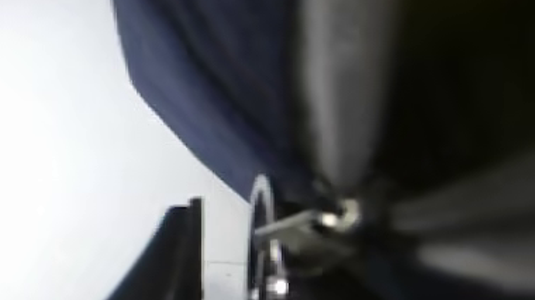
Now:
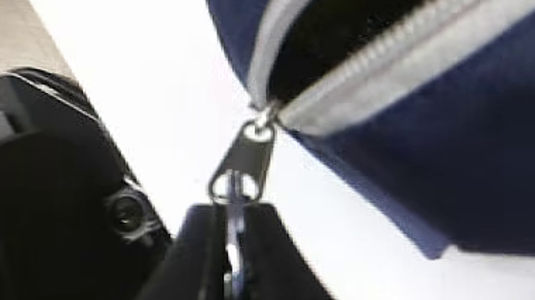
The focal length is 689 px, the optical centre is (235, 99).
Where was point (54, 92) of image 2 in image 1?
out of view
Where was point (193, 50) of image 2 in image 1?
[88, 191]
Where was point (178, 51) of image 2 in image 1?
[63, 191]
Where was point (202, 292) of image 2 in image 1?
on the gripper
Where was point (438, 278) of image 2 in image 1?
out of view
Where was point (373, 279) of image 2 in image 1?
out of view
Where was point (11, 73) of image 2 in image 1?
out of view
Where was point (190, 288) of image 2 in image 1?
on the gripper
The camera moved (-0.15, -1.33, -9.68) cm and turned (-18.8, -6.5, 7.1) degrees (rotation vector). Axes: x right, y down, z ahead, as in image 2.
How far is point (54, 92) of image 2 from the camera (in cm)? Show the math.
Match in image 1: out of view, so can't triangulate
Depth ≈ 96.9 cm
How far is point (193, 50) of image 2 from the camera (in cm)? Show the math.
Match in image 1: (88, 191)
Lens distortion: small
Without the rotation = (88, 191) rotated by (18.8, 6.5, -7.1) degrees = (166, -24)
Shift in y = -24 - 50 = -74 px
Pixels from centre = -24 - 99 = -123 px
Depth = (focal length * move down - pixels from centre * move ahead) / shift = (689 * (-1.33) - (-123) * (-9.68)) / (-74) = (-916.37 - 1190.64) / (-74) = -2107.01 / (-74) = 28.5 cm
